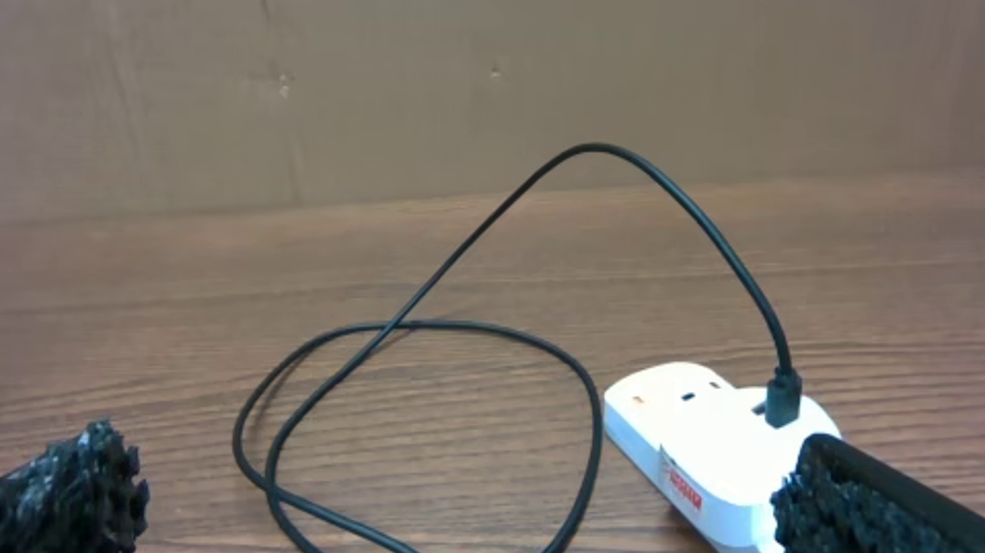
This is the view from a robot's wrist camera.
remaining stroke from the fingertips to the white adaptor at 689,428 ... 0.13 meters
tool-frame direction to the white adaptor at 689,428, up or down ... Down
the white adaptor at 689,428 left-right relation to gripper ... Right
